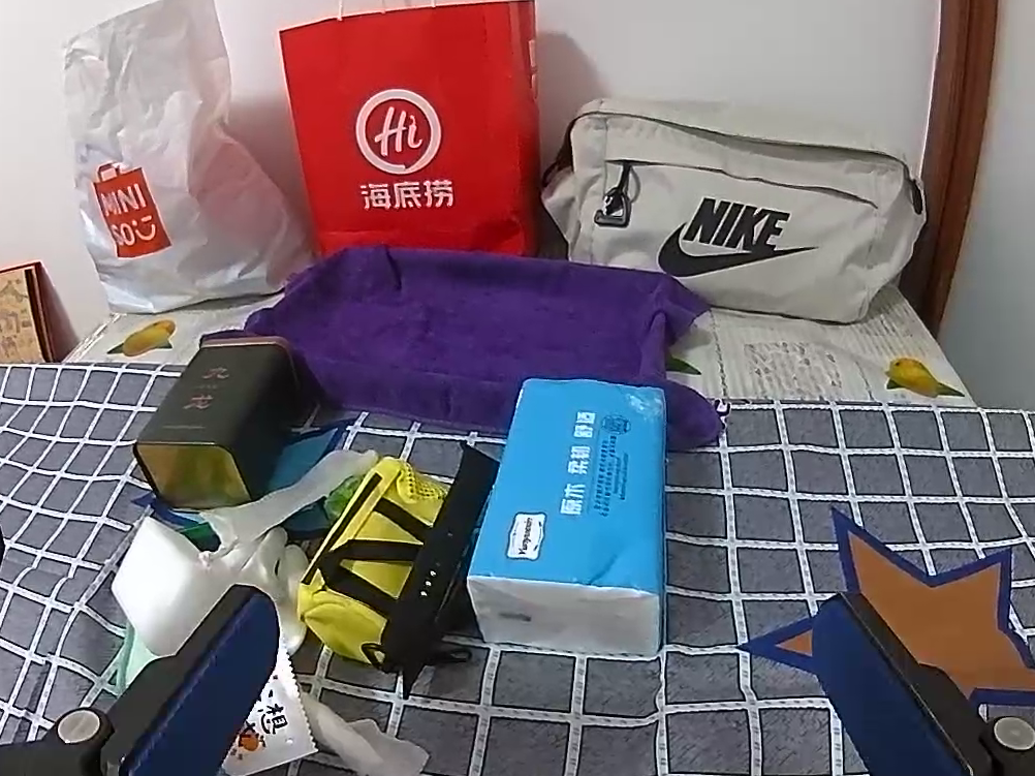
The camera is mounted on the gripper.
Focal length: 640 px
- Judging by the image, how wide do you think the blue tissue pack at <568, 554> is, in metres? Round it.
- ~0.09 metres
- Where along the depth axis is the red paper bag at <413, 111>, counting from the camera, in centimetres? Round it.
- ~53 centimetres
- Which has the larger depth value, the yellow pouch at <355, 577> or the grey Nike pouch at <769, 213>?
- The grey Nike pouch
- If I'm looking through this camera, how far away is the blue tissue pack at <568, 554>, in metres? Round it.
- ~0.28 metres
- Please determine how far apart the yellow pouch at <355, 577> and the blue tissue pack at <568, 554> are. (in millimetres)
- ~109 millimetres
